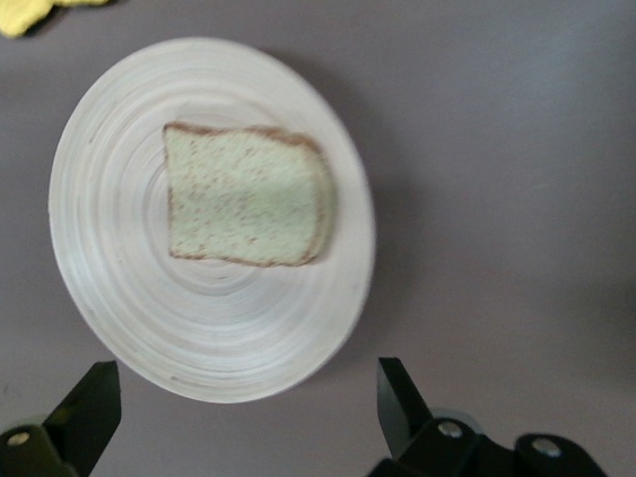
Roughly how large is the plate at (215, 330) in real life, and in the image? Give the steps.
Physical size ≈ 30.0 cm
Edges: (130, 56), (294, 385)
Size in pixels = √((294 − 130)² + (385 − 56)²) = 368 px
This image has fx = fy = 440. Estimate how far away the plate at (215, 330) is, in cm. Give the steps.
Distance = focal length × physical size ÷ size in pixels = 440 × 30.0 ÷ 368 = 35.9 cm
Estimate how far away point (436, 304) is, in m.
0.35
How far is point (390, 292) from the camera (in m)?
0.36
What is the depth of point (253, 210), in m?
0.35
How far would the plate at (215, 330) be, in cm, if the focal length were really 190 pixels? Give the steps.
Distance = focal length × physical size ÷ size in pixels = 190 × 30.0 ÷ 368 = 15.5 cm
